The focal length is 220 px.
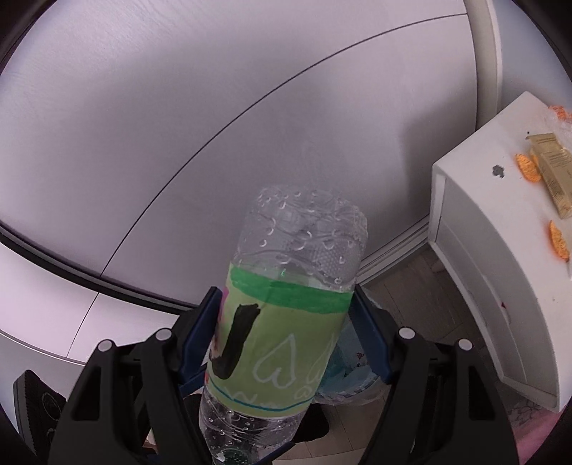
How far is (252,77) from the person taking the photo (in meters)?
0.187

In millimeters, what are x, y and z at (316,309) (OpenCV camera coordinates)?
(12, 26, 76)

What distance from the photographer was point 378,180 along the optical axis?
0.373 m

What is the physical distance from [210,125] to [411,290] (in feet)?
2.116

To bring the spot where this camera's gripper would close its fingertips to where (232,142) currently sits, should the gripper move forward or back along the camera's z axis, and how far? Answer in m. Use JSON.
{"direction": "forward", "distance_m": 0.114}

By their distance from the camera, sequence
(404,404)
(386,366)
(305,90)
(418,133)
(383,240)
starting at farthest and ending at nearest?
(383,240), (418,133), (305,90), (386,366), (404,404)

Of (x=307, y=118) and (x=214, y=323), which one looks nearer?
(x=214, y=323)

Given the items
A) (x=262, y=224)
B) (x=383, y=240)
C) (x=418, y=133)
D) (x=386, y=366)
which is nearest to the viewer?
(x=386, y=366)

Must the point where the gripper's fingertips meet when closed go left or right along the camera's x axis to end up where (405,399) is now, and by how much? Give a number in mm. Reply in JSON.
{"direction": "right", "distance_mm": 32}

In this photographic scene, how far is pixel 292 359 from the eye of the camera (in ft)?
0.242

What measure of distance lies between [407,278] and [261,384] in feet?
2.109

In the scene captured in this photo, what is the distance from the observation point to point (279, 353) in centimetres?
7.3

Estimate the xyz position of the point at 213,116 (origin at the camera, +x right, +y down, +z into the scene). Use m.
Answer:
(-0.080, -0.137, 0.209)

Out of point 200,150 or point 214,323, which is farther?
point 200,150

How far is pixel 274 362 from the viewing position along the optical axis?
72 mm

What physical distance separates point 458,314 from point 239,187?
2.116ft

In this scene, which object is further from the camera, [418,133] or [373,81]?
[418,133]

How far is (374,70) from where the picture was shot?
0.204m

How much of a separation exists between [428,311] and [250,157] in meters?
0.610

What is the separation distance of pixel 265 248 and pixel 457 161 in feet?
0.693

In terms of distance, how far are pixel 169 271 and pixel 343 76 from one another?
0.437m

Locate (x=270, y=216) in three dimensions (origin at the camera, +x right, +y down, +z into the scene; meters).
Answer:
(-0.006, -0.009, 0.089)

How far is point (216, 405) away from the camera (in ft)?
0.252

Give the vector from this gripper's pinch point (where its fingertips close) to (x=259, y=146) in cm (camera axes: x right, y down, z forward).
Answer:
(-3.4, -15.3, 12.9)

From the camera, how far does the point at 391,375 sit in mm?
58

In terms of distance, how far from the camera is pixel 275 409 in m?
0.073

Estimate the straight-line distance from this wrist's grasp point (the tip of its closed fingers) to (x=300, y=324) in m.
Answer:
0.055
